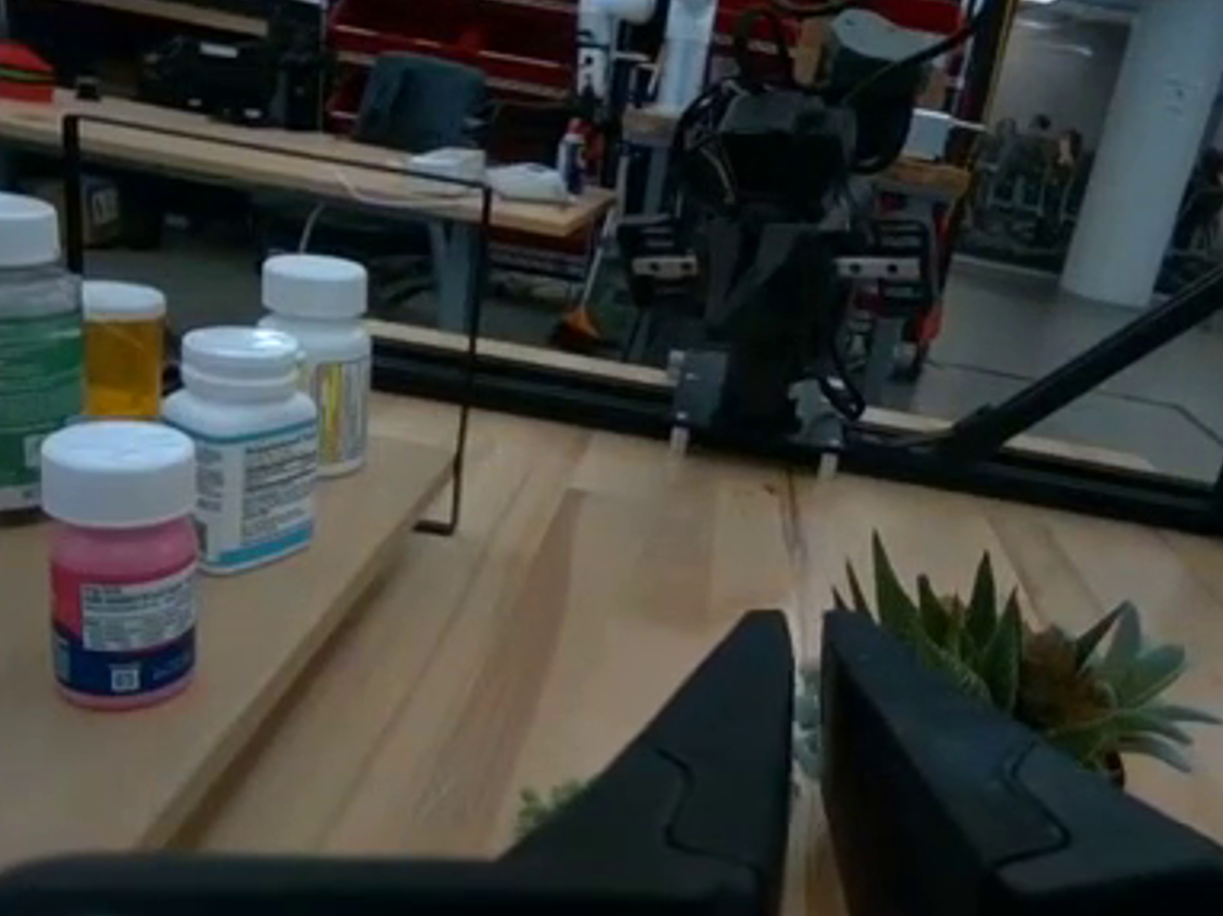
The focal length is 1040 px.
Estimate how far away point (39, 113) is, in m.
2.34
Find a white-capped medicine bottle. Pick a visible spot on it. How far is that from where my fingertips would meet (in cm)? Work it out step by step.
Where the fingertips would meet: at (821, 669), depth: about 11.0 cm
White-capped medicine bottle: at (241, 403), depth: about 36.9 cm
Ahead = object depth - fingertip depth = 36.9 - 11.0 = 25.9 cm
Right of the fingertips: about -18.4 cm
Down from the fingertips: about -4.9 cm
Straight-line distance = sqrt(ahead^2 + right^2 + down^2) = sqrt(25.9^2 + (-18.4)^2 + (-4.9)^2) = 32.1 cm
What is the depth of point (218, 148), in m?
2.25
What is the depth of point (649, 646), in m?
0.47
